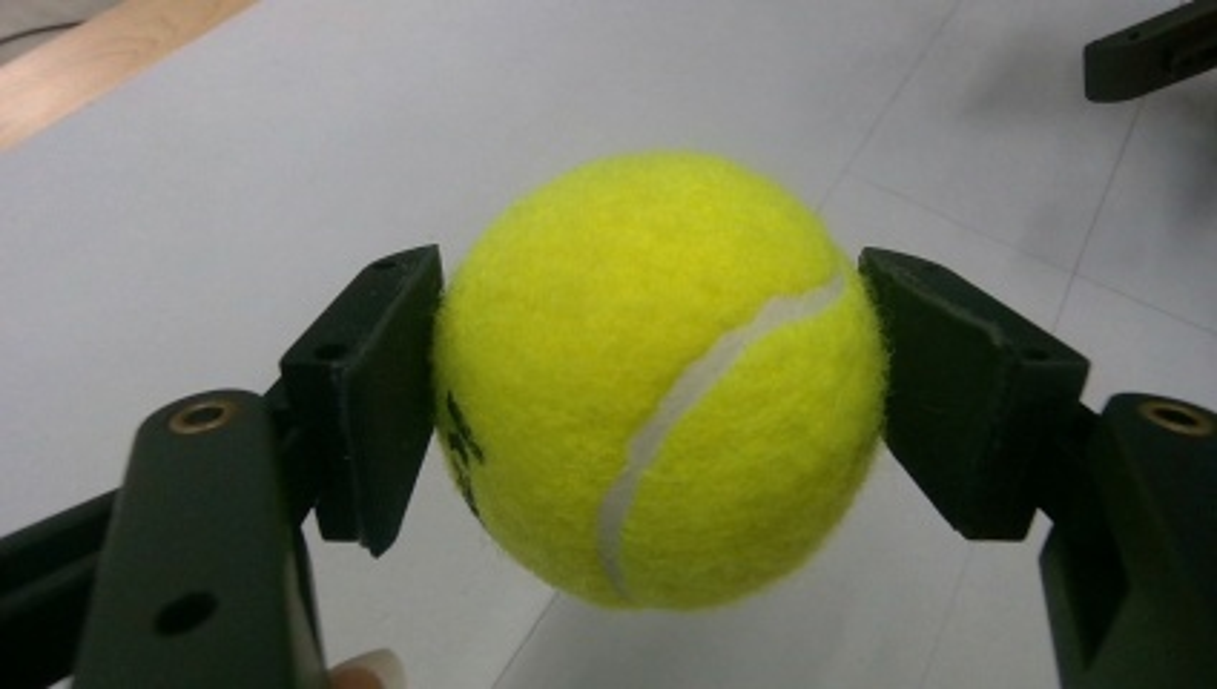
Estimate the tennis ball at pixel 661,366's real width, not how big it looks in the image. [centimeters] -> 6.2 centimeters
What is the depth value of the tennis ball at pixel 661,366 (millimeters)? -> 72 millimeters
